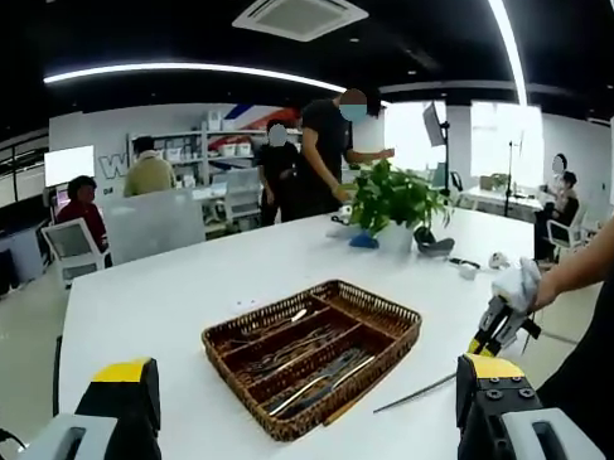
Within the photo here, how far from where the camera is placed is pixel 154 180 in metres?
2.002

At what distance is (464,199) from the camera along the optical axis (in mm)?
2967

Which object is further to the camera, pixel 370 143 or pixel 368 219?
pixel 370 143

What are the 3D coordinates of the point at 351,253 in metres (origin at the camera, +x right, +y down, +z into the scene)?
(0.160, 0.086, 0.955)

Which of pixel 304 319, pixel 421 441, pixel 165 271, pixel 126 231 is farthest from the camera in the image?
pixel 126 231

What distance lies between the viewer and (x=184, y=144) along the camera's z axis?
477.7 cm

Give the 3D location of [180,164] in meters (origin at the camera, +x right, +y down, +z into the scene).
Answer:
(-2.523, -1.360, 4.849)

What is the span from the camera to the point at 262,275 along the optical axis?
0.797m

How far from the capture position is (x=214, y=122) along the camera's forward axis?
4.908 m

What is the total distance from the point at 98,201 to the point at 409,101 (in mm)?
6520

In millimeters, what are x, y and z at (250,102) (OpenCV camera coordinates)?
(-1189, -2752, 5182)

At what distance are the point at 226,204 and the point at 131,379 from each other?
9.449 feet

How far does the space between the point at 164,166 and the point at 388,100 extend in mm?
5026

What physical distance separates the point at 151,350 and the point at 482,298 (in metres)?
0.815

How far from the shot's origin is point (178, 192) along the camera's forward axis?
1.132 metres

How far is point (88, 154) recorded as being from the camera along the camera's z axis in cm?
207.7

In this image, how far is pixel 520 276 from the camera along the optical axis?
0.304 metres

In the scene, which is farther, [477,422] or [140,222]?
[140,222]

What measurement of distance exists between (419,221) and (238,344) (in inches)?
28.65

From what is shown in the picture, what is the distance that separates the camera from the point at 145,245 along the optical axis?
100.1 centimetres

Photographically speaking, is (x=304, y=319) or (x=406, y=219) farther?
(x=406, y=219)

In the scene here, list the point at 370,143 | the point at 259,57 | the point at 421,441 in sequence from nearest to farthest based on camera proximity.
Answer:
the point at 421,441 < the point at 259,57 < the point at 370,143

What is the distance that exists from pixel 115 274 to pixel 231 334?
0.666 m
